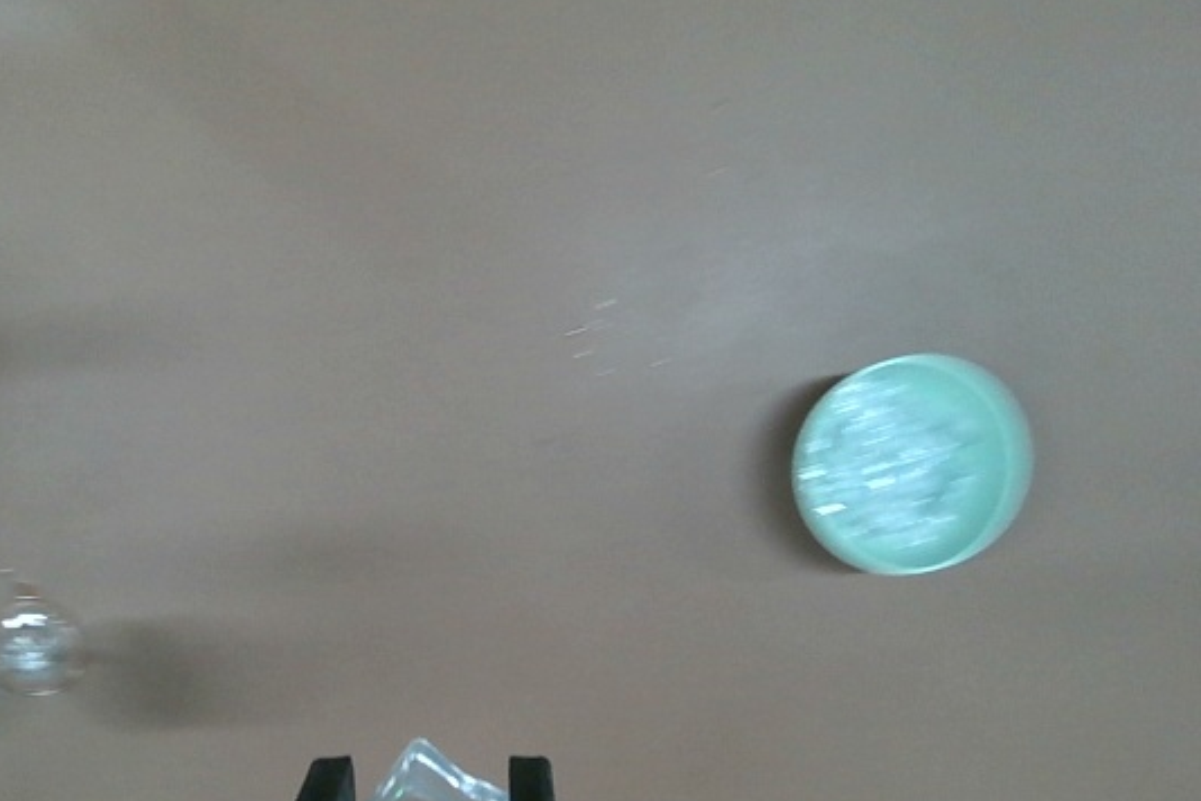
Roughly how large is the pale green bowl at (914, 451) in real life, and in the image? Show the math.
Physical span ≈ 14.4 cm
Edges: (792, 465), (1031, 465)
Span in the image = 1031 - 792 = 239 px
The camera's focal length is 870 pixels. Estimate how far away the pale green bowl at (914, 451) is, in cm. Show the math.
Distance = focal length * physical span / span in the image = 870 * 14.4 / 239 = 52.4 cm
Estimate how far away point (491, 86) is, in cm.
57.6
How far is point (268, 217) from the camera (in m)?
0.591
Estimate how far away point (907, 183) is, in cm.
57.0
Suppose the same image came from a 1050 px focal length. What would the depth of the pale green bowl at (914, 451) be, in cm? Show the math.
Distance = focal length * physical span / span in the image = 1050 * 14.4 / 239 = 63.3 cm
